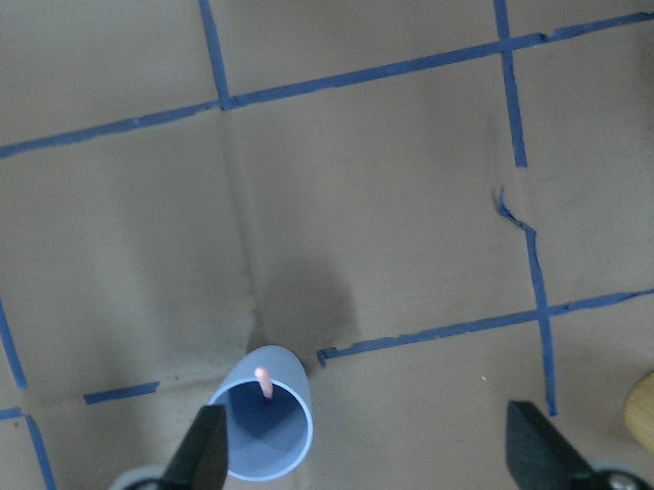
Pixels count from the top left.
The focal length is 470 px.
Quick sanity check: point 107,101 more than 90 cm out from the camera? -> no
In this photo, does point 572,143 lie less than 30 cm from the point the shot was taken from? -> no
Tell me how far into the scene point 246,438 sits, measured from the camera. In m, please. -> 0.377
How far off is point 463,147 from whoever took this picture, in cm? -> 40.6
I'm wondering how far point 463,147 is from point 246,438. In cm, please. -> 30.1
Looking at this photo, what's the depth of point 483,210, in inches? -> 16.3
